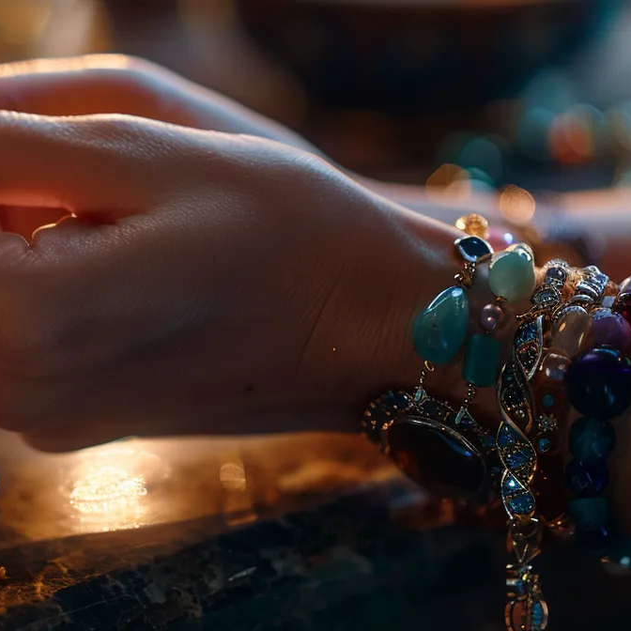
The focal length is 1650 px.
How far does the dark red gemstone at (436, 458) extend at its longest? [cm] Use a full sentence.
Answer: In the real world, the longest dimension of the dark red gemstone at (436, 458) is about 2.5cm.
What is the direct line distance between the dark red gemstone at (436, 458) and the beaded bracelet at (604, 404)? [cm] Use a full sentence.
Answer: A straight line from the dark red gemstone at (436, 458) to the beaded bracelet at (604, 404) would be 4.1cm long.
